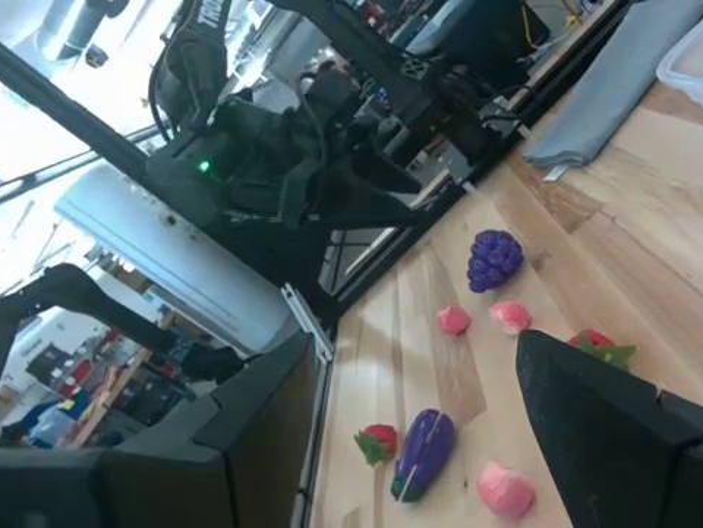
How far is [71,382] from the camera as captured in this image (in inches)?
143.57

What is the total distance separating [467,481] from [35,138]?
4.468 meters

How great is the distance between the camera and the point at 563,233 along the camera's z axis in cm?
43.7

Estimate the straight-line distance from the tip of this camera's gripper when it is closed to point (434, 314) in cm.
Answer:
44.4

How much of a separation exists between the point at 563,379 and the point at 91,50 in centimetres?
455.2

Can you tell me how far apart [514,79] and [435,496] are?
0.956 metres

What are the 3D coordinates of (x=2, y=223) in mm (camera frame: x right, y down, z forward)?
(-2879, -332, 4043)

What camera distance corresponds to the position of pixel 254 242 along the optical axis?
0.778 meters

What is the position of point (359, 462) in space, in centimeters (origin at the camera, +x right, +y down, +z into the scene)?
(0.9, 19.7, 47.2)

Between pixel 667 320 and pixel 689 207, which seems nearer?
pixel 667 320

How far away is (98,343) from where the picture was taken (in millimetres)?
3882

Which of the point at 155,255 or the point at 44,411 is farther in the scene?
the point at 155,255

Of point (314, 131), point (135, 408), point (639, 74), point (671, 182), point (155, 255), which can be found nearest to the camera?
point (671, 182)

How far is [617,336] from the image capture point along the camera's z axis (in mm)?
311

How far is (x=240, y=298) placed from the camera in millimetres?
4148

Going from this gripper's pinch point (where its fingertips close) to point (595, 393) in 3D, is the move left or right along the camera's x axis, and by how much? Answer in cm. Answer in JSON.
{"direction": "right", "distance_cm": 2.3}

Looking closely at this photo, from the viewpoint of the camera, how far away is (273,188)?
0.467m

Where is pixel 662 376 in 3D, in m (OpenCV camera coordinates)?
(0.181, 0.065, 0.266)

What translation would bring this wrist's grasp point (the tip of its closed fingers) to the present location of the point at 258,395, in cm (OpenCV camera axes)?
(-3.0, 0.1, -3.4)

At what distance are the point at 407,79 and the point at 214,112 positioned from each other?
28.7 cm

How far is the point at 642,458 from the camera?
0.204 feet

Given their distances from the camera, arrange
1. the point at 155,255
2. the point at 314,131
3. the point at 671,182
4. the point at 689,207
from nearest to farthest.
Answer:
1. the point at 689,207
2. the point at 671,182
3. the point at 314,131
4. the point at 155,255

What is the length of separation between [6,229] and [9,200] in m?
0.451

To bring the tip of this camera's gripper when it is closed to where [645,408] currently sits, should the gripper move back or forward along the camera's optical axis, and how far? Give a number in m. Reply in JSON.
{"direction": "back", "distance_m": 0.043}

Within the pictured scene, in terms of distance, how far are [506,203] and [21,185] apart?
4252 millimetres

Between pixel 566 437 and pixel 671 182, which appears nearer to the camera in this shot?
pixel 566 437

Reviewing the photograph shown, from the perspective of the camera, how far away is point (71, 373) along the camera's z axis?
367.4cm
